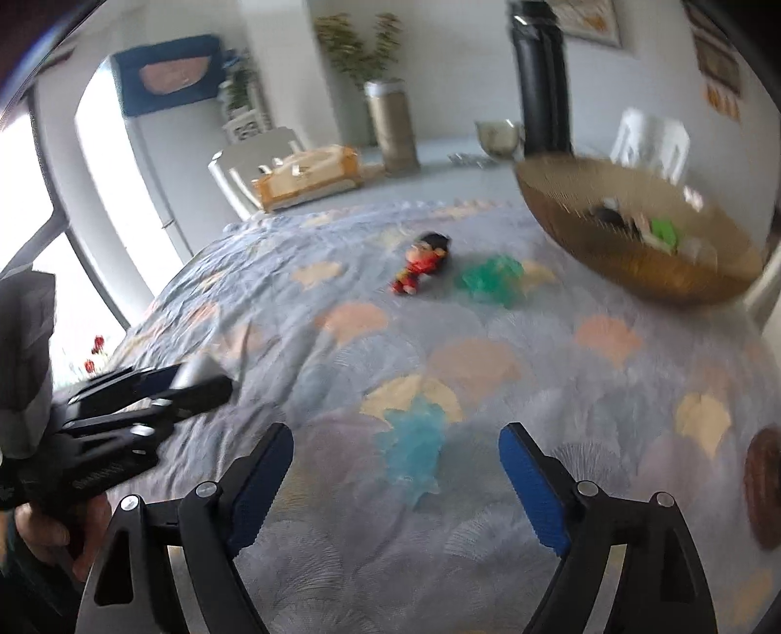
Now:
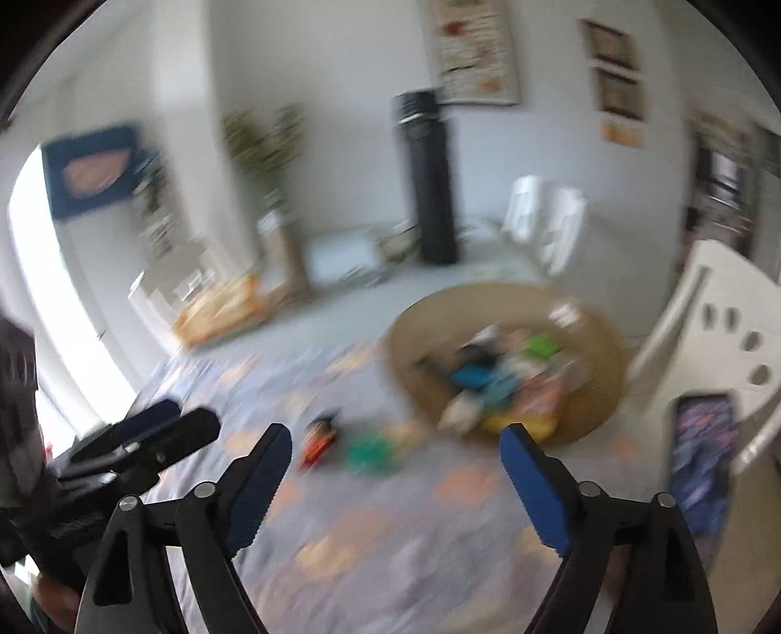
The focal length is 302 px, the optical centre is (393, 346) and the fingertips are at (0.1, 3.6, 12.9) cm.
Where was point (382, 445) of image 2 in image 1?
[502, 275]
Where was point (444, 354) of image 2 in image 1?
[573, 207]
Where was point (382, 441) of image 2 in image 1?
[503, 271]
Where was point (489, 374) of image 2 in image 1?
[621, 234]
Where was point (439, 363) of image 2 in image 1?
[571, 210]
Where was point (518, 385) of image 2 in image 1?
[651, 249]
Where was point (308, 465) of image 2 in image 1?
[404, 284]
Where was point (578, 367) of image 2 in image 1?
[707, 251]
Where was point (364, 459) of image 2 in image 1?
[478, 288]
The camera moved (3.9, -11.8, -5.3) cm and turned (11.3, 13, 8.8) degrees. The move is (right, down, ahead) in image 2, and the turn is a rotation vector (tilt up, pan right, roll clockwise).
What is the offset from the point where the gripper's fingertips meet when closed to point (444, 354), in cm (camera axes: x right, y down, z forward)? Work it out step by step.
Match in image 1: (573, 207)
Lens distortion: too large to triangulate
Depth by eye: about 38.0 cm
Right of the camera = (x - centre x) * depth / focal length = (444 - 393) * 38.0 / 302 = 6.4 cm
Down from the camera = (y - centre y) * depth / focal length = (354 - 346) * 38.0 / 302 = 1.0 cm
Offset = (right, down, depth) - fingertips = (6.4, 1.0, 38.0) - (0.1, 3.6, 12.9) = (6.3, -2.6, 25.1) cm
If I closed now, would that point be between the fingertips? no
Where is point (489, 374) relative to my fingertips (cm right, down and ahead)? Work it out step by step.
Match in image 1: (621, 234)
Lens distortion: too large to triangulate
Depth by eye: about 33.2 cm
Right of the camera: about 11.0 cm
Down from the camera: about 3.2 cm
Offset = (right, down, depth) - fingertips = (11.0, 3.2, 33.2) - (0.1, 3.6, 12.9) = (10.9, -0.4, 20.3) cm
If I closed now, would that point be between the fingertips? no
